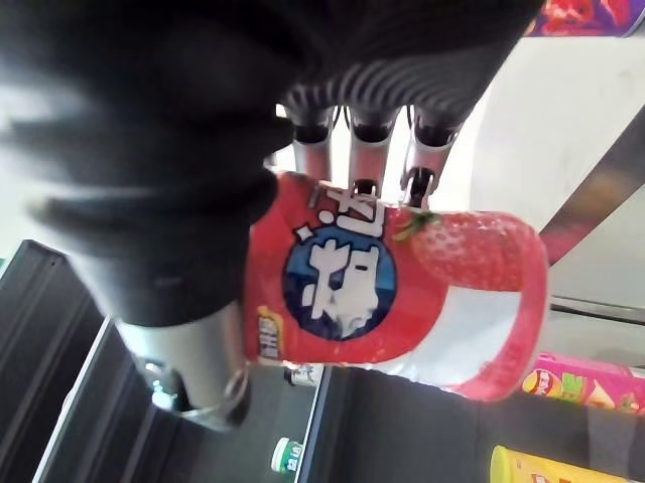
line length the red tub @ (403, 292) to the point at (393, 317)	0.8cm
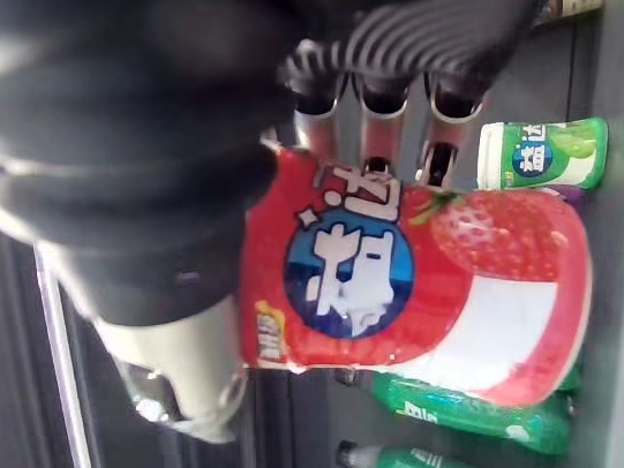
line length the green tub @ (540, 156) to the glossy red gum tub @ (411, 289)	26.4cm
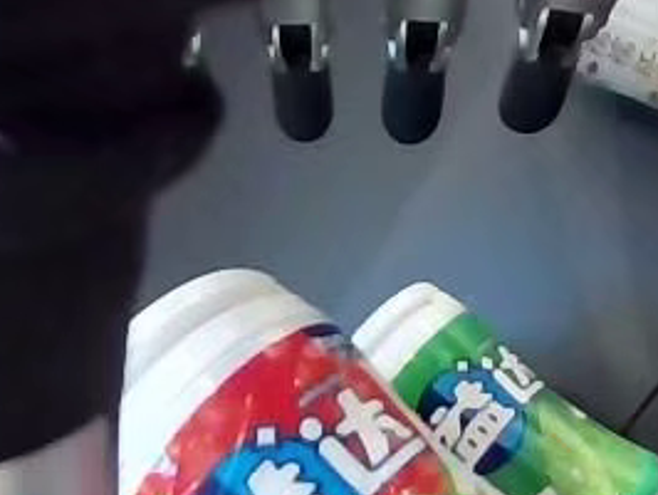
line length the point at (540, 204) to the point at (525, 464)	13.5cm
